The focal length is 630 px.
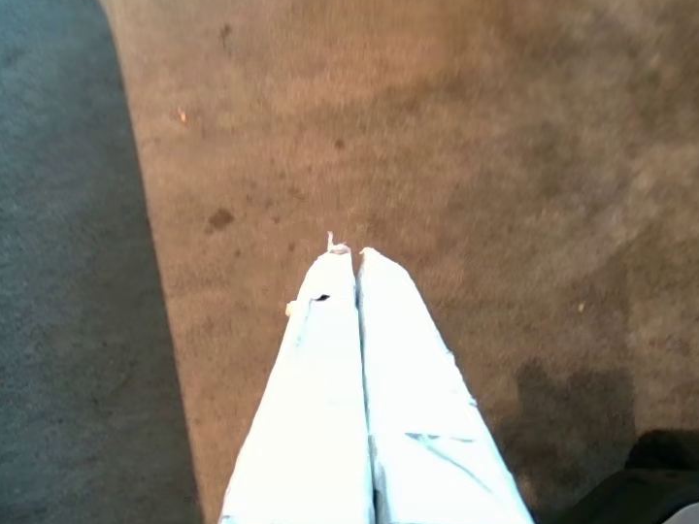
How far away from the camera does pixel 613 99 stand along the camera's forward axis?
0.663 m

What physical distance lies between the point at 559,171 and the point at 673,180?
0.369 feet

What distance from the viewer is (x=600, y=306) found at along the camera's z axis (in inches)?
25.38

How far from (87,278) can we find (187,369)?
0.135m

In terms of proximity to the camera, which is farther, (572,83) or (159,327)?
(572,83)

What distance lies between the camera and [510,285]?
640 mm

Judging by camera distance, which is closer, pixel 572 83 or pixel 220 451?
pixel 220 451

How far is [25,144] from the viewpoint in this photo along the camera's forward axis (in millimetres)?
618

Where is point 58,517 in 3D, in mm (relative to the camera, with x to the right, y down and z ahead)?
(-289, 254, 587)

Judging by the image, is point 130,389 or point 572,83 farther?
point 572,83

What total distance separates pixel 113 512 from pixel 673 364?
22.55 inches

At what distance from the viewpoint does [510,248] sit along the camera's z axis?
2.111ft

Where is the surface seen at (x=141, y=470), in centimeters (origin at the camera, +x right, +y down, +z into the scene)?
(-20.8, 20.7, 59.8)

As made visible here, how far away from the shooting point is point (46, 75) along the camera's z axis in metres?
0.626

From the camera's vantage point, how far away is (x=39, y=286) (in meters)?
0.607

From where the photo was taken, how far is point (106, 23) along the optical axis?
2.085ft

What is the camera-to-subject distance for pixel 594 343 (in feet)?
2.104

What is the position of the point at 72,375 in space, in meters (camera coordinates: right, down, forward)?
(-0.277, 0.113, 0.601)

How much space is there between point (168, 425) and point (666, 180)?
55.0 cm

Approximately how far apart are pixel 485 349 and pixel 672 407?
0.191 m

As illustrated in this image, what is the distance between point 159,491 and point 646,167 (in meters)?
0.579
